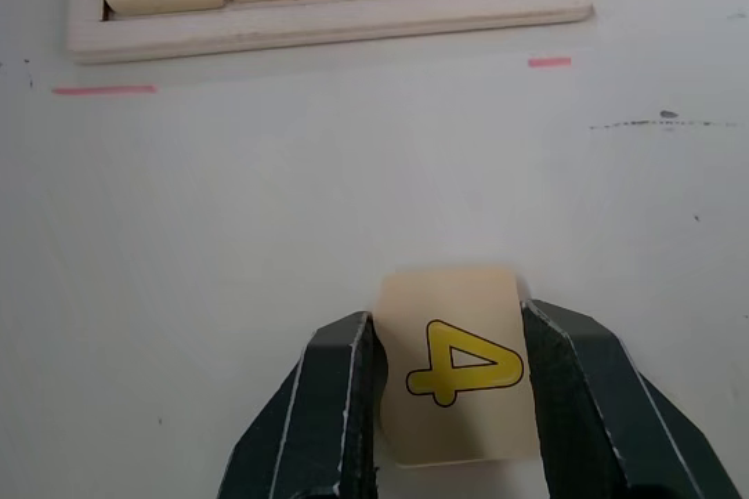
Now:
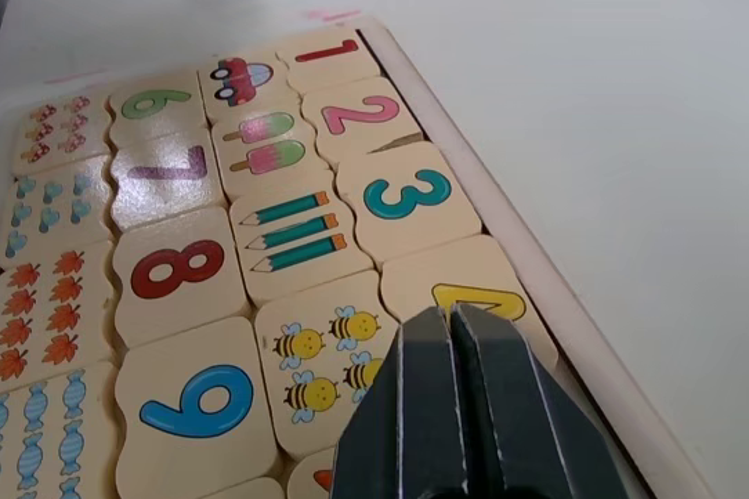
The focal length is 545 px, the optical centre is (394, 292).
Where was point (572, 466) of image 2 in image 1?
on the gripper
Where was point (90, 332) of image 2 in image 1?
out of view
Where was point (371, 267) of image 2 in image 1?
out of view
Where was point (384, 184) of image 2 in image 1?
out of view
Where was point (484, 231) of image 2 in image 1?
out of view
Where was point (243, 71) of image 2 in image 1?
out of view
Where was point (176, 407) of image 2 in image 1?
out of view
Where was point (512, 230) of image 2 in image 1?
out of view
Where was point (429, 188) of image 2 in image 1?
out of view
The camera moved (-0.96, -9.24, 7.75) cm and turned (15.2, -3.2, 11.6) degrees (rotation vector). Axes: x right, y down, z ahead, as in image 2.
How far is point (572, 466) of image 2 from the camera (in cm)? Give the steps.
In image 1: it moves with the camera, so can't triangulate
Estimated depth: about 6.3 cm
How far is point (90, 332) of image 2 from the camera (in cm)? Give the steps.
In image 1: out of view, so can't triangulate
Estimated depth: about 11.5 cm
